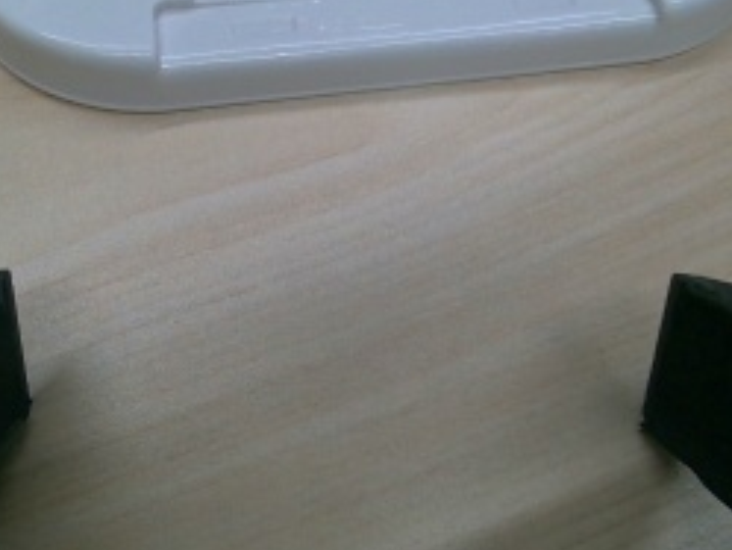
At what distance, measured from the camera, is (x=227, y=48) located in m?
0.11

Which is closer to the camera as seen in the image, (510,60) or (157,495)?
(157,495)

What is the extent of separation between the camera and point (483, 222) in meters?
0.12

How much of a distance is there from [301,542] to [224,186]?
0.06m

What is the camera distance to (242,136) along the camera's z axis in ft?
0.38

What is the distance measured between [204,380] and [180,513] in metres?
0.02

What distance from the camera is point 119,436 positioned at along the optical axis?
0.09 meters

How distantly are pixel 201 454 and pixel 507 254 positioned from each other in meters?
0.06

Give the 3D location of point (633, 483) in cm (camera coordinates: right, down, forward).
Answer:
(3.8, 3.0, 9.9)

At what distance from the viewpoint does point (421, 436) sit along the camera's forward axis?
0.320 feet

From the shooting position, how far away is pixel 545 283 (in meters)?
0.11

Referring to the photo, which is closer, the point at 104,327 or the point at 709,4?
the point at 104,327

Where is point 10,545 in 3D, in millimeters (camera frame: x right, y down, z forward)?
(-49, 38, 83)

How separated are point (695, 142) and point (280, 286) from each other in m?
0.08

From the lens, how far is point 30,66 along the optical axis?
10.9 centimetres

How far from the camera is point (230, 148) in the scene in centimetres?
11.4

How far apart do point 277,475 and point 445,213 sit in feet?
0.17

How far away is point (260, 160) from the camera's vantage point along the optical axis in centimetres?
11.4

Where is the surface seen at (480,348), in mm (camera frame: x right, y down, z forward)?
(18, 12, 105)

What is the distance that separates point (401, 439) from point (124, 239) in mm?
56
